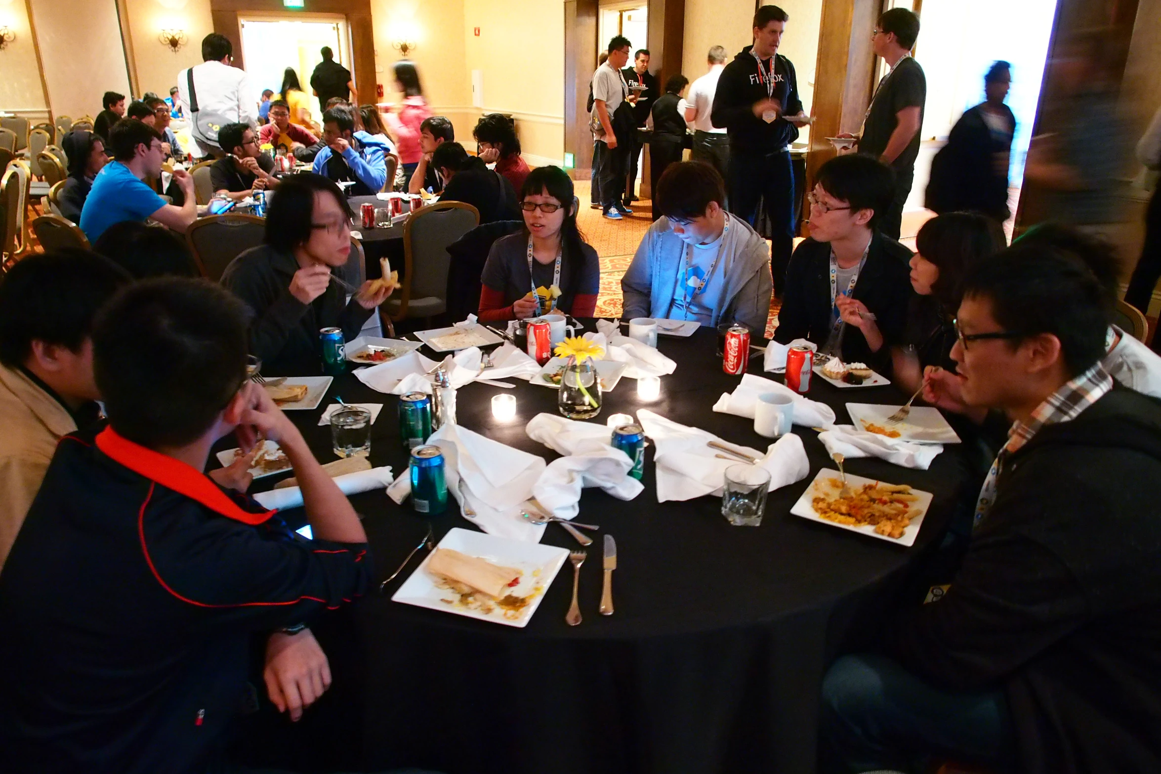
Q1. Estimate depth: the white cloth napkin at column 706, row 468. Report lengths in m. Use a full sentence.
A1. Seen from the camera, the white cloth napkin at column 706, row 468 lies at a depth of 2.04 m.

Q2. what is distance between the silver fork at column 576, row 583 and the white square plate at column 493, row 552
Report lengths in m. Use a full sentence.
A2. Taking depth into account, the silver fork at column 576, row 583 and the white square plate at column 493, row 552 are 0.18 m apart.

